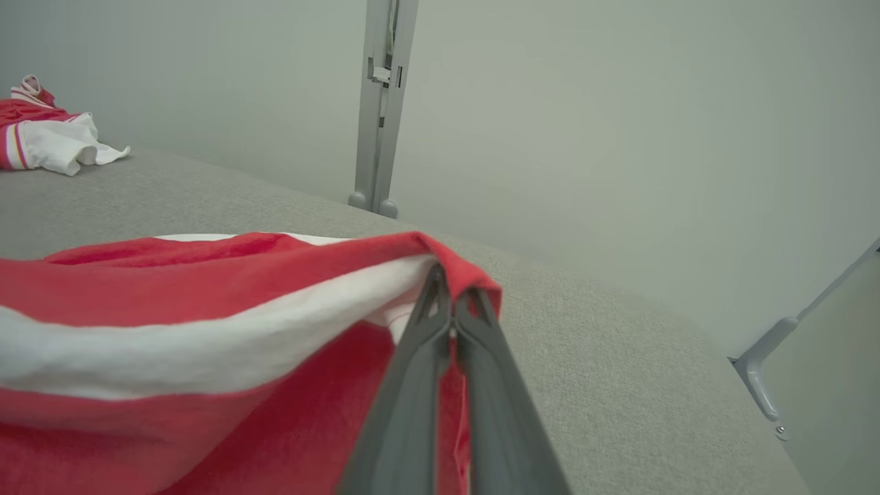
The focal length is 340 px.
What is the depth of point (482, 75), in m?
0.577
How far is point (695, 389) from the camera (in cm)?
31.1
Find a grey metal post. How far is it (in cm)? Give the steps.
Position in the image: (377, 104)
Endpoints: (360, 104), (402, 108)
Size in pixels = sqrt((402 - 360)**2 + (108 - 104)**2) = 42 px
Actual size ~ 8.1 cm
Depth = focal length * actual size / size in pixels = 340 * 8.1 / 42 = 65.6 cm
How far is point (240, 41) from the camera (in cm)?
61.0
